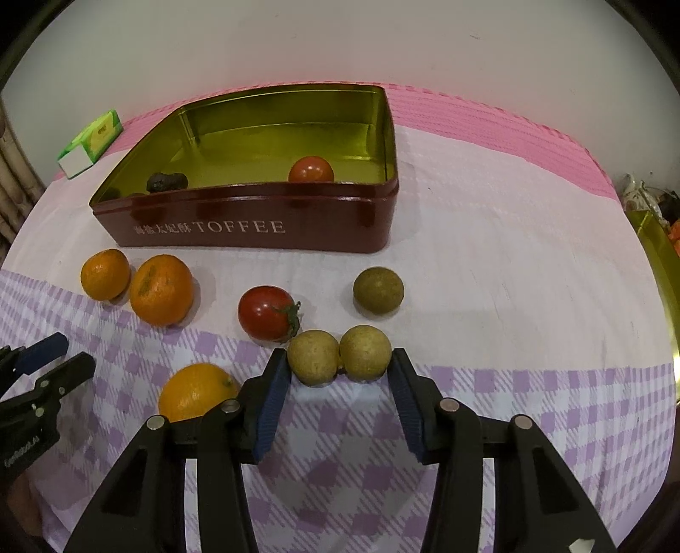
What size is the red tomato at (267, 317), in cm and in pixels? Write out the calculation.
True span ≈ 2.6 cm
Edges: (267, 340), (269, 286)
Apparent span = √((269 − 267)² + (340 − 286)²) = 54 px
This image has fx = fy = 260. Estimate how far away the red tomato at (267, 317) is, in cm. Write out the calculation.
Distance from the camera = focal length × true span ÷ apparent span = 260 × 2.6 ÷ 54 = 12.5 cm
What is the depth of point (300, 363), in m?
0.105
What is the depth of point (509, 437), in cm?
5.8
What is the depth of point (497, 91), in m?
0.269
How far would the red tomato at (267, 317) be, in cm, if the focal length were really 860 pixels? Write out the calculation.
Distance from the camera = focal length × true span ÷ apparent span = 860 × 2.6 ÷ 54 = 41.4 cm
